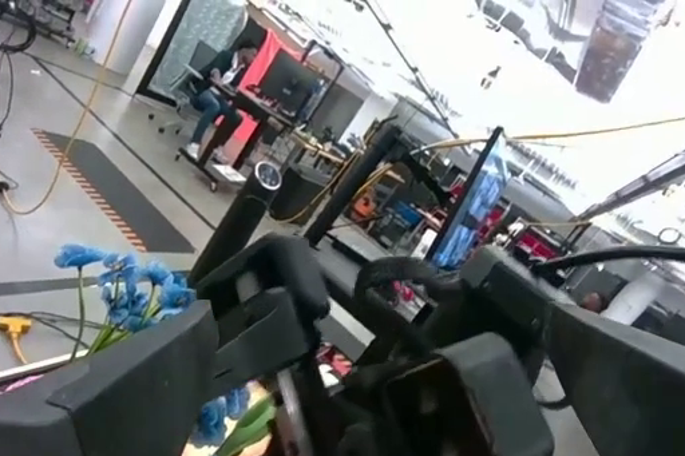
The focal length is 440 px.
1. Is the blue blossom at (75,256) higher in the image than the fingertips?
Yes.
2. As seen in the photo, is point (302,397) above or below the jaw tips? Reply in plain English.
Point (302,397) appears below the jaw tips in the photo.
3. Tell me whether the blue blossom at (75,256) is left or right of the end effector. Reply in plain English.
The blue blossom at (75,256) lies to the gripper's left.
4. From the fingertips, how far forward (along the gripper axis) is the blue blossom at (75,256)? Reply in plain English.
Looking down the gripper's axis, the fingertips are behind the blue blossom at (75,256) by 8.4 in.
